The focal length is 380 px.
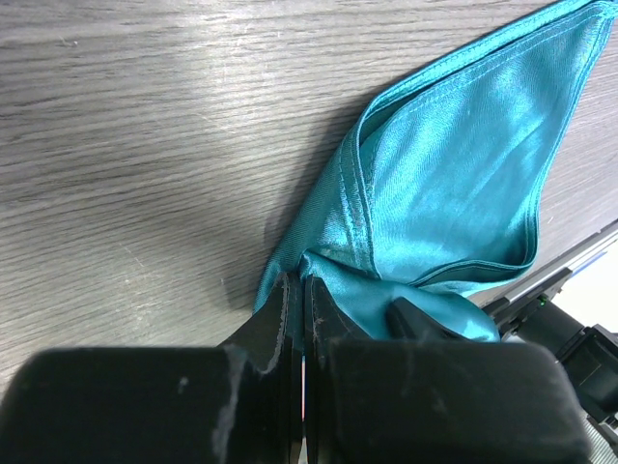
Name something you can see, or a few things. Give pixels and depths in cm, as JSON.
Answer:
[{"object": "pinched cloth", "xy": [453, 184], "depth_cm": 19.8}]

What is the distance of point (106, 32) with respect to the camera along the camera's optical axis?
0.252 feet

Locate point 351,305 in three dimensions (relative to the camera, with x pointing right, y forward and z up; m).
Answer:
(0.019, 0.178, -0.034)

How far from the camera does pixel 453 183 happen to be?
7.79 inches

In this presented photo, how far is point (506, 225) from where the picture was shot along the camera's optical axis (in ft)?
0.86

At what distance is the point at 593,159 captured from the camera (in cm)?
31.3

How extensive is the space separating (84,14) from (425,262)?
0.658ft

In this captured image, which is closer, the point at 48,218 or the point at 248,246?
the point at 48,218

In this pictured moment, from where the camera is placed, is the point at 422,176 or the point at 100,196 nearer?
the point at 100,196

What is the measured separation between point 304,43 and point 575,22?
0.15 metres

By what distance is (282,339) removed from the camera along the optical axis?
81 mm

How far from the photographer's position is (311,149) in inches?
5.04

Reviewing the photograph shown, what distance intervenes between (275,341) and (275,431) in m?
0.02

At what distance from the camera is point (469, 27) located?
13.6 centimetres

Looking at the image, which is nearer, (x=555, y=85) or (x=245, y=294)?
(x=245, y=294)

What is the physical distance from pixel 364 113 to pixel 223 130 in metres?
0.05

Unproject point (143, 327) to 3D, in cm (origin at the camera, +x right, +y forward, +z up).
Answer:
(-5.8, 13.2, -3.3)

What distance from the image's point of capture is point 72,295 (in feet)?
0.35
